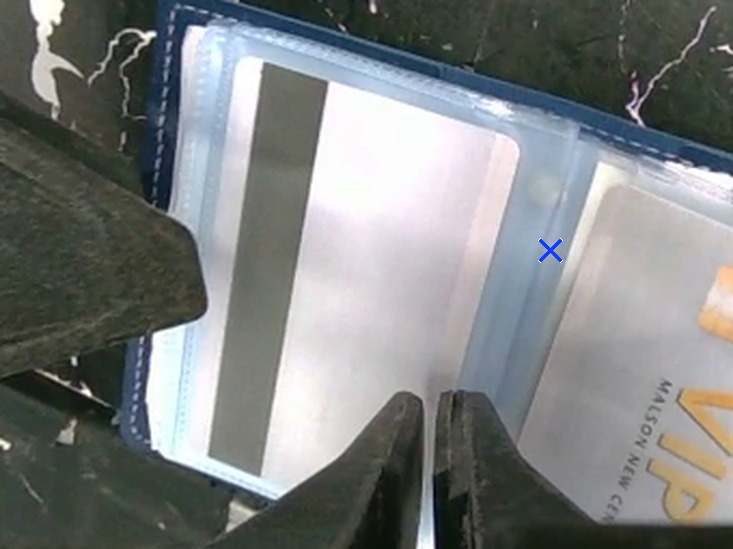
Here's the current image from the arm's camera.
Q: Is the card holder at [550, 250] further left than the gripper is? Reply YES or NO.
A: NO
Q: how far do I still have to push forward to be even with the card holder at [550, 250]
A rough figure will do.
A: Approx. 0.02 m
